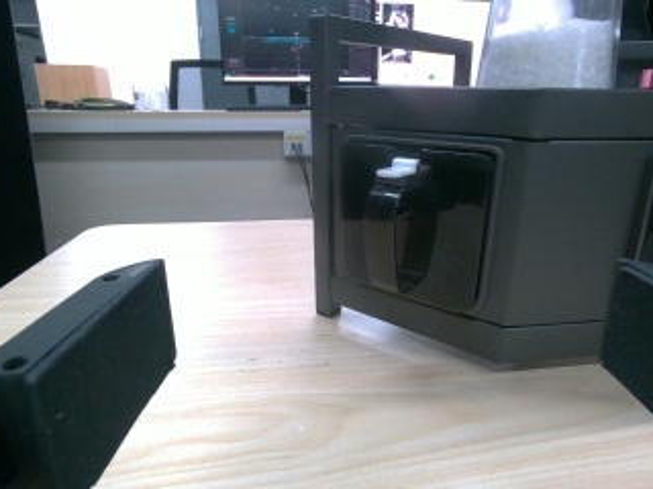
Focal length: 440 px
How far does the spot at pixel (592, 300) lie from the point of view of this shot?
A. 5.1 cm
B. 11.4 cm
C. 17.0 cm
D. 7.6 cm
C
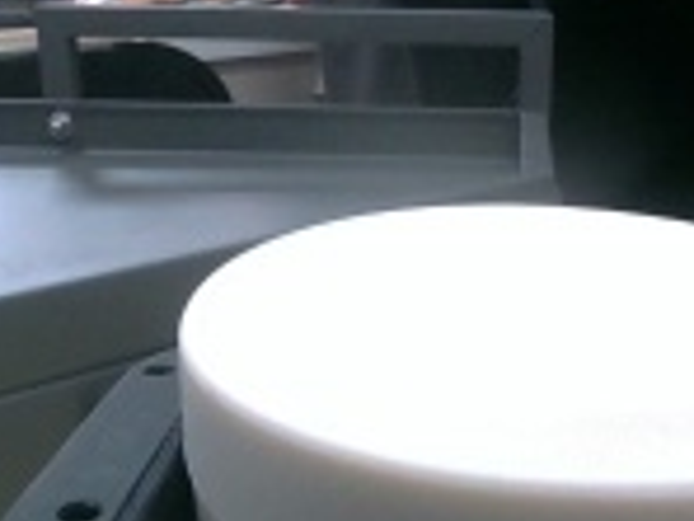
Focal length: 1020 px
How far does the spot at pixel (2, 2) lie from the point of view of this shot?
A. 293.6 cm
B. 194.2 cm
B
